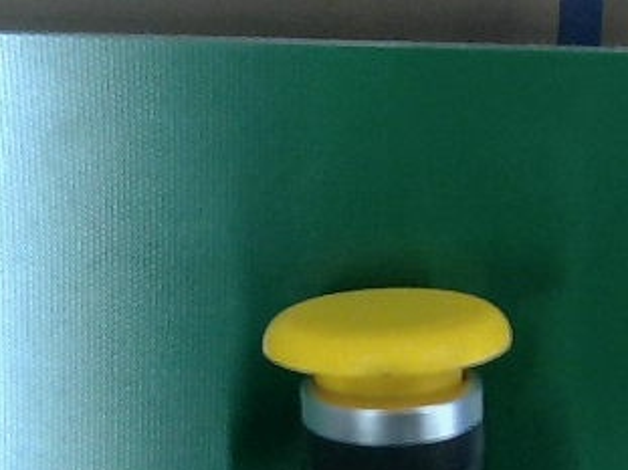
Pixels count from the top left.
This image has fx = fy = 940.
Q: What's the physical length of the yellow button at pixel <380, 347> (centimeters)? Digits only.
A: 4.0
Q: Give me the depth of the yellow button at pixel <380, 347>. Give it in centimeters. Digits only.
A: 14.8
